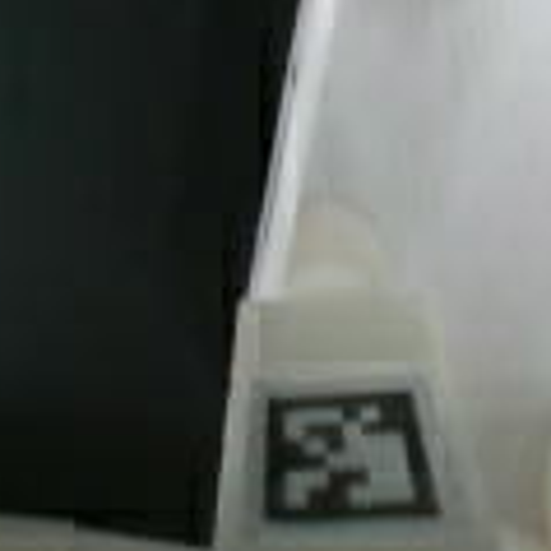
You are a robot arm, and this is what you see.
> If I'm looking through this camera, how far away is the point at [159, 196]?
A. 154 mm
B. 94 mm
A. 154 mm
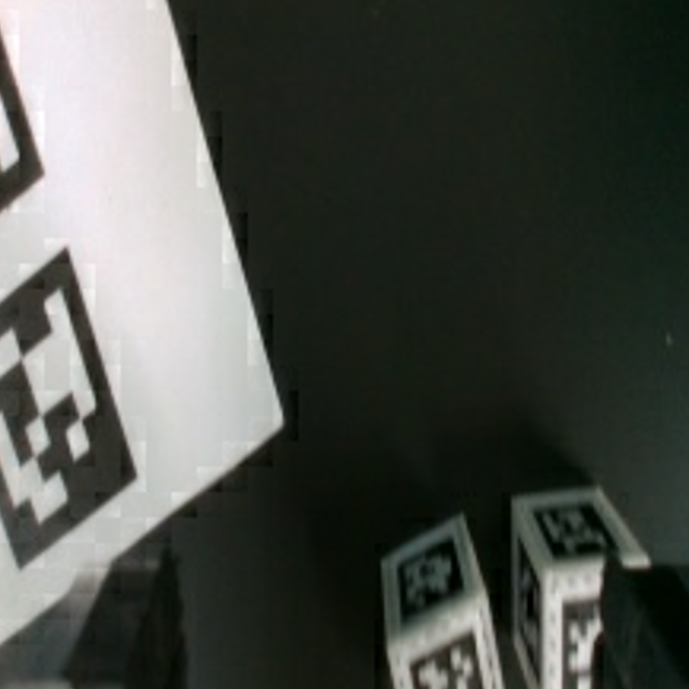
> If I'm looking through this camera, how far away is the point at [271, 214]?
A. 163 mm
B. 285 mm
A. 163 mm
